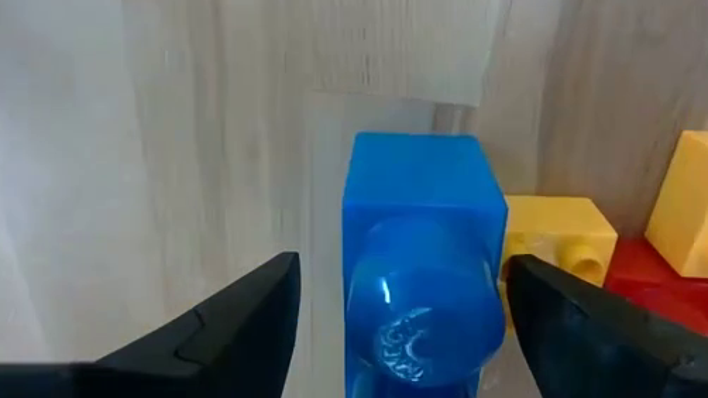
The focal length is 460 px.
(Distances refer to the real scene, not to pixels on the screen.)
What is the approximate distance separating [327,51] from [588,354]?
0.086 metres

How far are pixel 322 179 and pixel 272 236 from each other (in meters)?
0.025

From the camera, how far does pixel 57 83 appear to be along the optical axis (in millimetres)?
122

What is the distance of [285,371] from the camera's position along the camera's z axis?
93 mm

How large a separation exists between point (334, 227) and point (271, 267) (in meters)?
0.043

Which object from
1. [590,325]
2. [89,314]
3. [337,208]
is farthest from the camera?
[89,314]

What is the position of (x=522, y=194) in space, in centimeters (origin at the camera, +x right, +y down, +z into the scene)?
(4.7, -0.1, 12.5)

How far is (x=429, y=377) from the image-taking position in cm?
7.7

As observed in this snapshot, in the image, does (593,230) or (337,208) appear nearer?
(593,230)

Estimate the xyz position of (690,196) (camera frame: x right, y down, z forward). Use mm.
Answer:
(82, -1, 107)

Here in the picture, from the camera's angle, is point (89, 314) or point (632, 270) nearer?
point (632, 270)

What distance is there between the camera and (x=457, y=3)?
4.11 inches

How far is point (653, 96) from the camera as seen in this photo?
110mm

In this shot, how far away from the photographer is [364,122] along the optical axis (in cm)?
12.0

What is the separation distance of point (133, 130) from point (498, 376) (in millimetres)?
143

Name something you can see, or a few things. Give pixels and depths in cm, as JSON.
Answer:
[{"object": "blue block", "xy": [419, 277], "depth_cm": 7.4}]

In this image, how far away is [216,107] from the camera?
0.400 ft

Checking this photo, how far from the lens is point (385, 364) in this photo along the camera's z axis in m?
0.077
